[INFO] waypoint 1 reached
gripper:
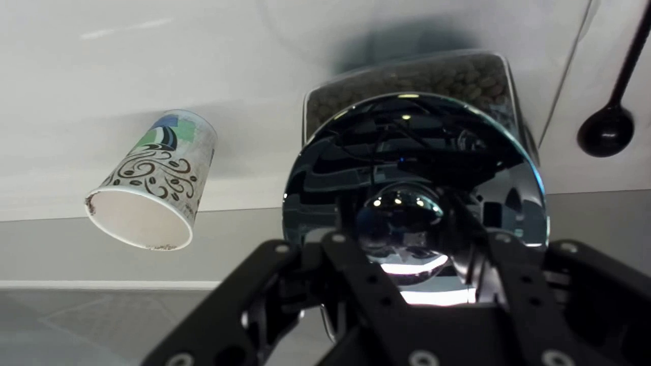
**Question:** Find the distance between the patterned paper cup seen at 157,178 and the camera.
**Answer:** Approx. 11.6 inches.

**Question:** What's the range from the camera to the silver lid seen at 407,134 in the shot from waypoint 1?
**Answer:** Approx. 6.9 inches.

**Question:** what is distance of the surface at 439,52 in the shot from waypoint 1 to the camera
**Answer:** Approx. 11.2 inches.

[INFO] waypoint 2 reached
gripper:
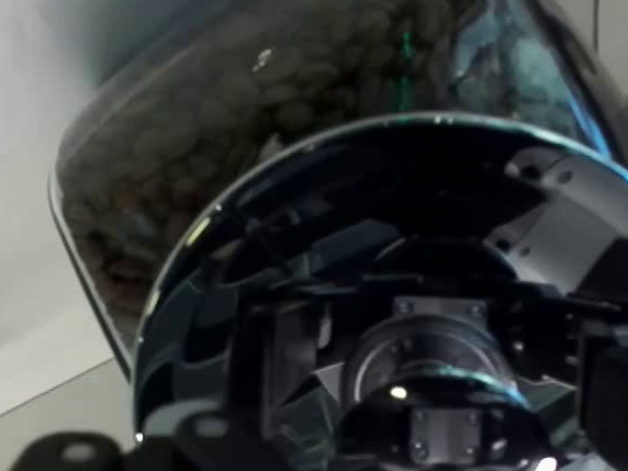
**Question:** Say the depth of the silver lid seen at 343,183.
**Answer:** Approx. 6.3 inches.

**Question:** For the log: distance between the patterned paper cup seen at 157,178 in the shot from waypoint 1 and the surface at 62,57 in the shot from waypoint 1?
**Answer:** Approx. 6.0 inches.

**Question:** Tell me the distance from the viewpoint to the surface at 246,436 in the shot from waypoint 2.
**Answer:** Approx. 4.6 inches.

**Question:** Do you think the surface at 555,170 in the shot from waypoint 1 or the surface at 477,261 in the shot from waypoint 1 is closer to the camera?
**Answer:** The surface at 477,261 in the shot from waypoint 1.

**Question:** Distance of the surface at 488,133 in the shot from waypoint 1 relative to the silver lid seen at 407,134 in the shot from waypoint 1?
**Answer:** Approx. 1.4 inches.

